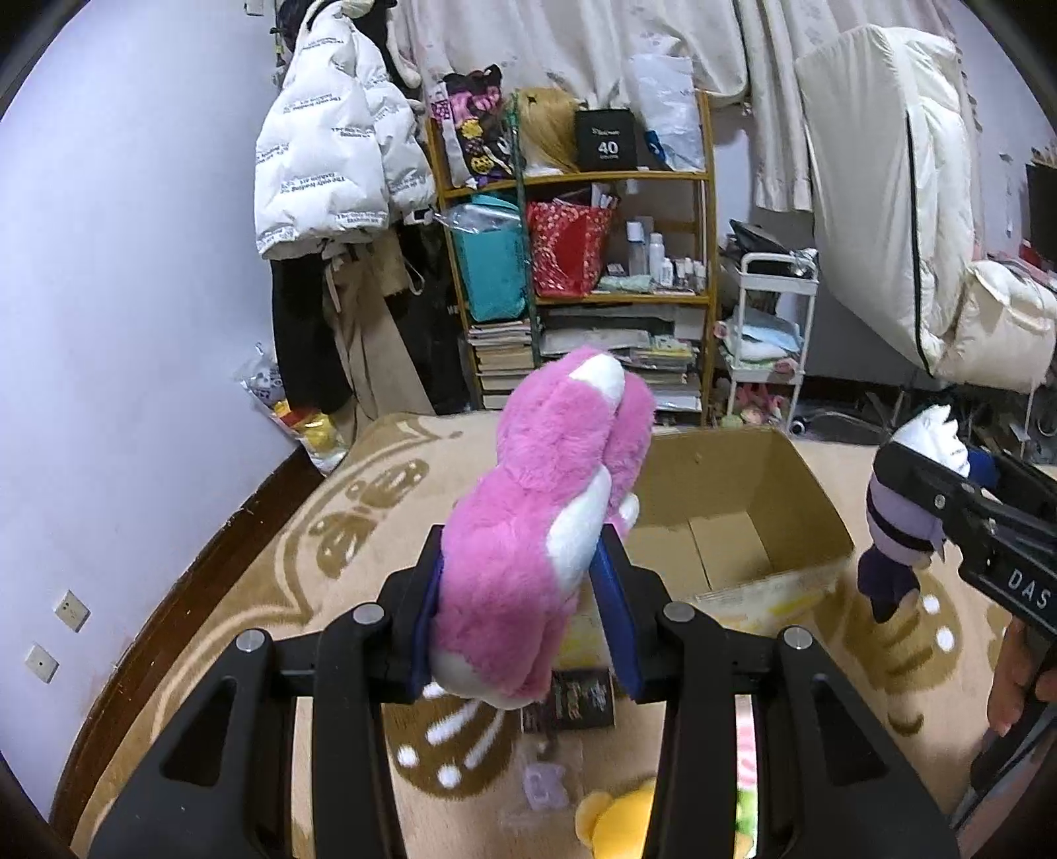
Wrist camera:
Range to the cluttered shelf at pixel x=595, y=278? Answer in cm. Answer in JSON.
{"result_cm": 100.5}

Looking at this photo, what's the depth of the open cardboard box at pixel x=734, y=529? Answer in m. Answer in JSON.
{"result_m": 0.355}

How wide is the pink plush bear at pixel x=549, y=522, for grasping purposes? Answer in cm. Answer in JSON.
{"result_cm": 3.6}

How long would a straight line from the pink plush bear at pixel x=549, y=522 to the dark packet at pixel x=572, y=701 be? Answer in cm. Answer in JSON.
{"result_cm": 21.8}

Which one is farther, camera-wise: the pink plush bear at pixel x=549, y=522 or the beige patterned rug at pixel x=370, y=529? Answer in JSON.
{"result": "beige patterned rug"}

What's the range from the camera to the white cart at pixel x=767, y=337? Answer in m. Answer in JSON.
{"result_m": 0.845}

